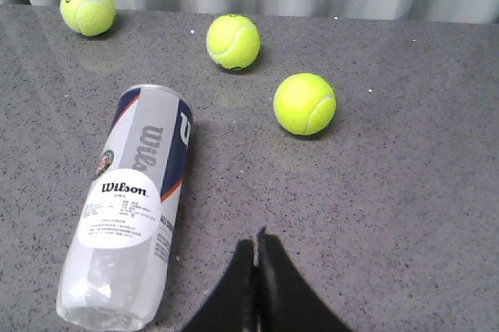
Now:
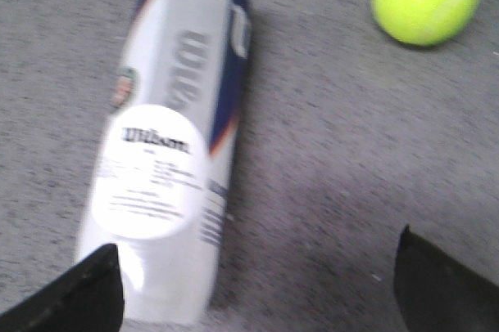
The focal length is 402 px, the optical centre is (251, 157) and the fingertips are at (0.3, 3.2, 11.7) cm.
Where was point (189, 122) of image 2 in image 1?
[148, 177]
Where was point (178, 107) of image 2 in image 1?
[141, 169]
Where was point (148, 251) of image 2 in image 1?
[116, 257]
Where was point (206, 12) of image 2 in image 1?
[161, 115]
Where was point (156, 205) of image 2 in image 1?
[123, 228]
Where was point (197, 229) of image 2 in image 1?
[151, 244]
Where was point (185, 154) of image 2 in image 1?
[144, 197]
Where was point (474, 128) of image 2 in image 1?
[348, 184]
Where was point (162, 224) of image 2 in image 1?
[126, 239]
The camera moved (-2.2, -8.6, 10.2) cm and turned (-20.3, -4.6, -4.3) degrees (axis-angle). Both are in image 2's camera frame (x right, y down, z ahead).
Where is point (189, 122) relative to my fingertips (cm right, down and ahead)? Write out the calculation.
Same point in image 1: (148, 177)
Lens distortion: small
Without the rotation = (148, 177) rotated by (20.3, 4.6, 4.3) degrees = (182, 25)
Parallax in y = 25 - 122 = -97 px
Pixels from centre = 25 - 157 = -132 px
Depth = (focal length * move down - pixels from centre * move ahead) / parallax = (402 * (-8.6) - (-132) * 10.2) / (-97) = (-3457.2 - (-1346.4)) / (-97) = -2110.8 / (-97) = 21.8 cm
Right of the camera = (x - centre x) * depth / focal length = (189 - 251) * 21.8 / 402 = -3.4 cm
Down from the camera = (y - centre y) * depth / focal length = (122 - 157) * 21.8 / 402 = -1.9 cm
Offset = (right, down, depth) - fingertips = (-3.4, -1.9, 21.8) - (0.3, 3.2, 11.7) = (-3.7, -5.1, 10.1) cm
Between the fingers? no
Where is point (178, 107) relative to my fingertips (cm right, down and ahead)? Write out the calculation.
Same point in image 1: (141, 169)
Lens distortion: small
Without the rotation = (141, 169) rotated by (20.3, 4.6, 4.3) degrees = (175, 15)
Parallax in y = 15 - 107 = -92 px
Pixels from centre = 15 - 157 = -142 px
Depth = (focal length * move down - pixels from centre * move ahead) / parallax = (402 * (-8.6) - (-142) * 10.2) / (-92) = (-3457.2 - (-1448.4)) / (-92) = -2008.8 / (-92) = 21.8 cm
Right of the camera = (x - centre x) * depth / focal length = (178 - 251) * 21.8 / 402 = -4.0 cm
Down from the camera = (y - centre y) * depth / focal length = (107 - 157) * 21.8 / 402 = -2.7 cm
Offset = (right, down, depth) - fingertips = (-4.0, -2.7, 21.8) - (0.3, 3.2, 11.7) = (-4.3, -5.9, 10.1) cm
Between the fingers? no
